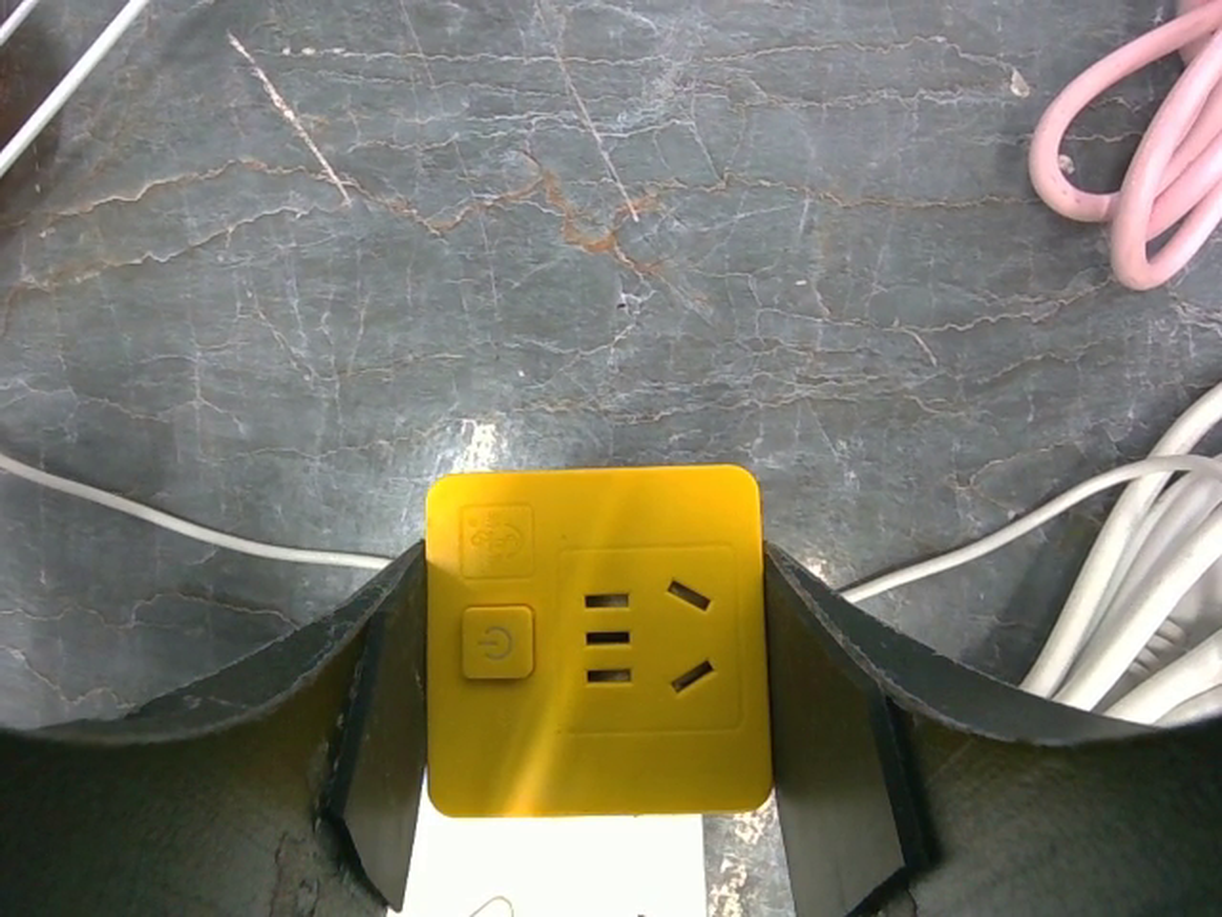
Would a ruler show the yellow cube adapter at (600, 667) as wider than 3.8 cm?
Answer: Yes
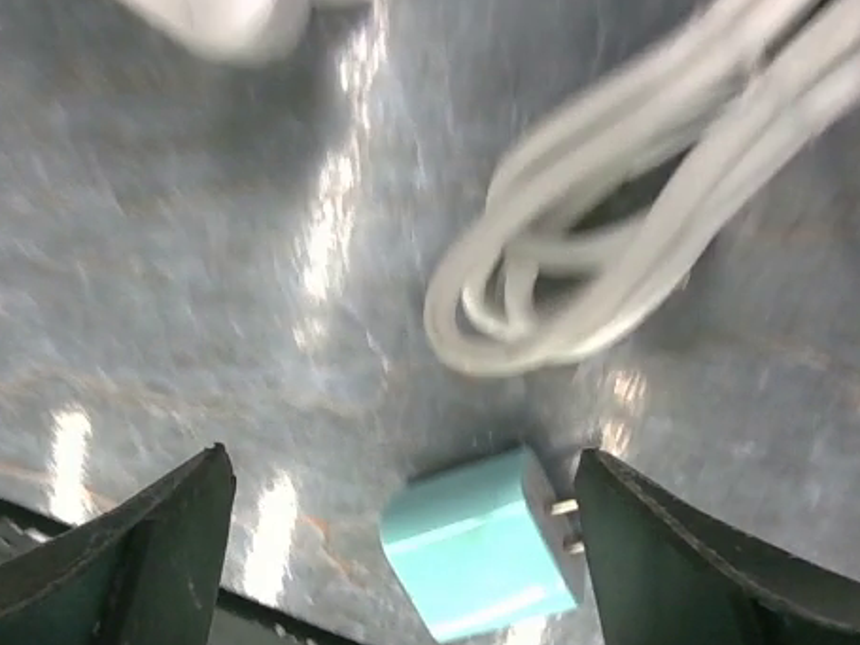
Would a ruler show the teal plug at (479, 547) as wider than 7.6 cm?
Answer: No
